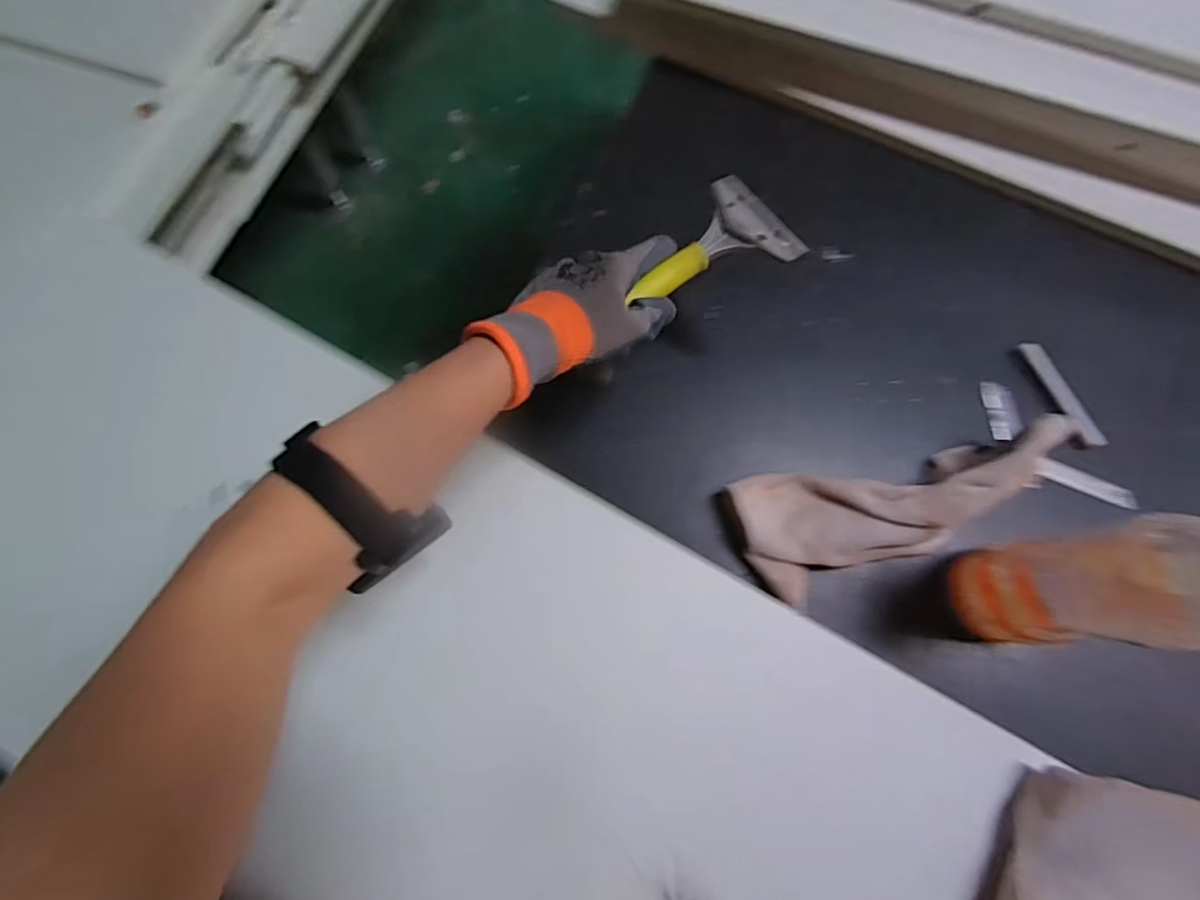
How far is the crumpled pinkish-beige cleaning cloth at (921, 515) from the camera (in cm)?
45.5
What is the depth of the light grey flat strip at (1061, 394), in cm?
51.1
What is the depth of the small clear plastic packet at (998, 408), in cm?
51.8
